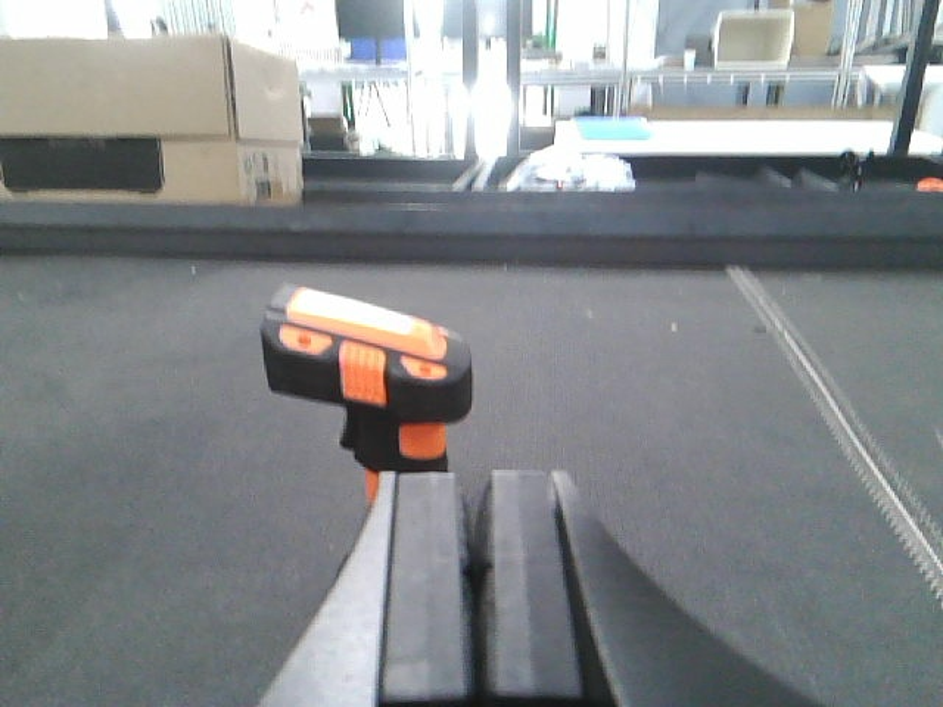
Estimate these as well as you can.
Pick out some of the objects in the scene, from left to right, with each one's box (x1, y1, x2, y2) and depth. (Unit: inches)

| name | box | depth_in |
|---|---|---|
| brown cardboard box | [0, 35, 304, 203] | 40.0 |
| orange and black scanner | [261, 284, 472, 471] | 13.4 |
| clear plastic bag | [504, 146, 635, 191] | 68.3 |

